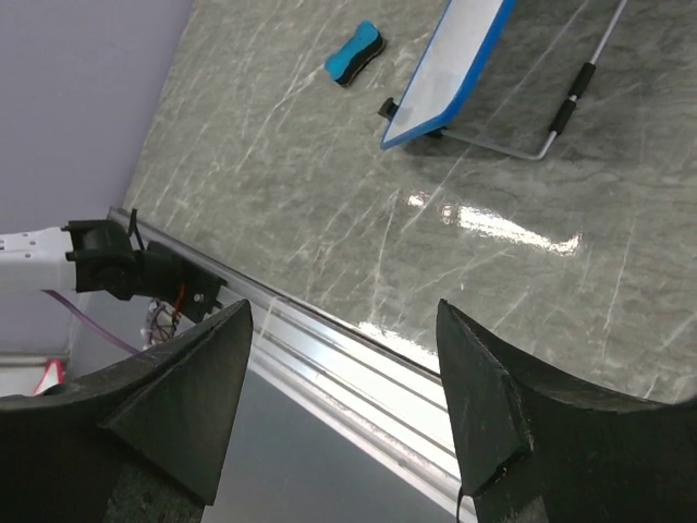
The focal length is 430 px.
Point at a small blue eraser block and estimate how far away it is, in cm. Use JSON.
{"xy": [366, 44], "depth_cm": 47.1}
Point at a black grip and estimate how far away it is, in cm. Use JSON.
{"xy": [586, 71], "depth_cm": 33.9}
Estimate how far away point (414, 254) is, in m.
0.406
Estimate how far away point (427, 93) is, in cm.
30.9
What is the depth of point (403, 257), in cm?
41.3
